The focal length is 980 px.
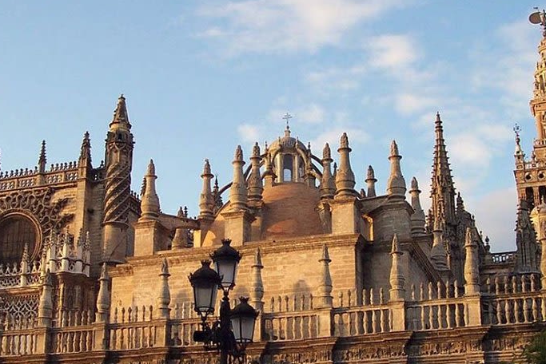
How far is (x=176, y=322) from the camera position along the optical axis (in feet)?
83.3

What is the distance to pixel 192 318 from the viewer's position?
25.6m

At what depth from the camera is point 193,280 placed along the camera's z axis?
13864 millimetres

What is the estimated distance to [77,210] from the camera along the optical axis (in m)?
38.2

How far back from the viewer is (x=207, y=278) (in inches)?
544

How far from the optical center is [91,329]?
26023 millimetres

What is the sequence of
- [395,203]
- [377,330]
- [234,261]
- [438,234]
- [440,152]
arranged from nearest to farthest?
1. [234,261]
2. [377,330]
3. [395,203]
4. [438,234]
5. [440,152]

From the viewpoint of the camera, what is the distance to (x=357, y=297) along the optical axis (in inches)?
1058

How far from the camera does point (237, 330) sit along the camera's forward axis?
1392 cm

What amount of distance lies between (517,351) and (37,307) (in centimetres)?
1916

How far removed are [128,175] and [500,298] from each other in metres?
19.3

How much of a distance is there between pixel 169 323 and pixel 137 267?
175 inches

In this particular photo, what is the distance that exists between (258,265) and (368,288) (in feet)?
14.3

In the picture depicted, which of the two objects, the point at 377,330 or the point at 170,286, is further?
the point at 170,286

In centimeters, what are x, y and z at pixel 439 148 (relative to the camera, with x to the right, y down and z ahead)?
(867, -173, 5118)

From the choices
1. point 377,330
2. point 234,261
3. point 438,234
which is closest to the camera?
point 234,261

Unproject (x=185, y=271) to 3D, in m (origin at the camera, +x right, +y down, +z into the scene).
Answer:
(-2.56, 2.59, 28.57)

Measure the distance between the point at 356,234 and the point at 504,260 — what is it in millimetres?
23184

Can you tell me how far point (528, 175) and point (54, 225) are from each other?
39333 mm

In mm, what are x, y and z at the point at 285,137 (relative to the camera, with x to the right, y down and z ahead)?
(463, -1606, 35562)

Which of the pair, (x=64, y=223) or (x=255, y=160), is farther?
(x=64, y=223)

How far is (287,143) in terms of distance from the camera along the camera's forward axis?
35.3 meters
